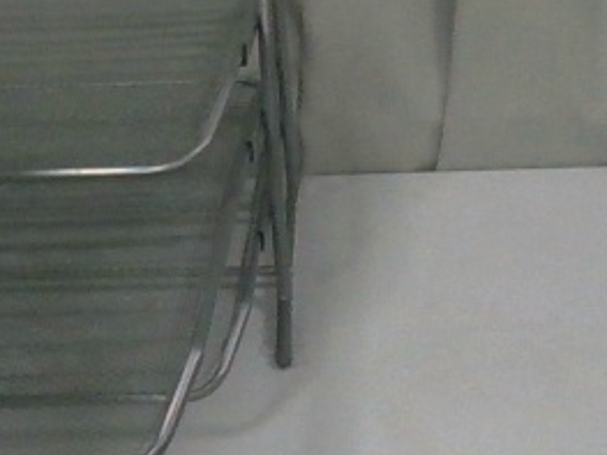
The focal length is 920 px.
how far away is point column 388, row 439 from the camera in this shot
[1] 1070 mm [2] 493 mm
2
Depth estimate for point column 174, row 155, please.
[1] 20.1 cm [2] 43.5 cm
2
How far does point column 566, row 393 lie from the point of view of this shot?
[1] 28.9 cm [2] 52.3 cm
2
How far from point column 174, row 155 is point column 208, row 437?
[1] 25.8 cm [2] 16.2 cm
2
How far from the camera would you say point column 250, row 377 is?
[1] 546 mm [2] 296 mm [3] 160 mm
1
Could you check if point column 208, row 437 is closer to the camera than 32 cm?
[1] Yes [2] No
2
